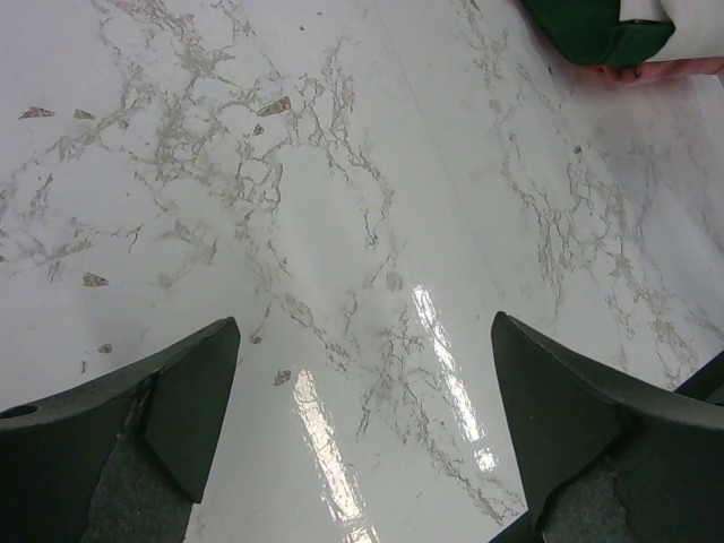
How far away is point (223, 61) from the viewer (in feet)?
0.90

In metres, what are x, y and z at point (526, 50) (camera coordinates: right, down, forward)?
(0.150, -0.212, 0.417)

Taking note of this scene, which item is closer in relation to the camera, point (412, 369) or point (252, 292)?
point (252, 292)

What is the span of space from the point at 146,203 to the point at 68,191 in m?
0.04

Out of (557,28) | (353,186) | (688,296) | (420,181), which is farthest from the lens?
(688,296)

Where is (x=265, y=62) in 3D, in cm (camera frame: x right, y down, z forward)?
(-6.7, -13.8, 28.8)

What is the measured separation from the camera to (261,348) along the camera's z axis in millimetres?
239

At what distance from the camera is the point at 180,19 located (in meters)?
0.27

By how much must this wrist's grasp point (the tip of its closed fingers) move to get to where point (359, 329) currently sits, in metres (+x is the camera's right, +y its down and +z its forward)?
(-0.004, 0.015, 0.117)

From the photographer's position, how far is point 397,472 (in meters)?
0.25

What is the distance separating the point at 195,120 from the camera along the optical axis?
0.842 ft

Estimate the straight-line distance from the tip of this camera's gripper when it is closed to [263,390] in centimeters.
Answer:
10.9

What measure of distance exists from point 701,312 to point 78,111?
0.53 metres

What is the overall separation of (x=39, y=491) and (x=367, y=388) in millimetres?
206

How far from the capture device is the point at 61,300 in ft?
0.67

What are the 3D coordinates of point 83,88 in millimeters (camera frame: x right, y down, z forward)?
(-152, -99, 235)

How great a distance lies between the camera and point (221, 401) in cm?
13.1

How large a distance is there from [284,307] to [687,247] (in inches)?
16.58

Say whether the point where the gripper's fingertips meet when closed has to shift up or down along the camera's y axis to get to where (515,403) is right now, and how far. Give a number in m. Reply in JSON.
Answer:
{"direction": "down", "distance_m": 0.019}

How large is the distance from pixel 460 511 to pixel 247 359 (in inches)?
6.19

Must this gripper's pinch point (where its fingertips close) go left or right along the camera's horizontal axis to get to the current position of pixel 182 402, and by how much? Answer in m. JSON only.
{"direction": "left", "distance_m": 0.042}

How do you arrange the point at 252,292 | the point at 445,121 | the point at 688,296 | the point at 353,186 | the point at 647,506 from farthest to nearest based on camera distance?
the point at 688,296
the point at 445,121
the point at 353,186
the point at 252,292
the point at 647,506

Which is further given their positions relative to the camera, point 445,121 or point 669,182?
point 669,182

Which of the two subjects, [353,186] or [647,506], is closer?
[647,506]

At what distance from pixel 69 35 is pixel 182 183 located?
10.0cm

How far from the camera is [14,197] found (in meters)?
0.21

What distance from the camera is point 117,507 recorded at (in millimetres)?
78
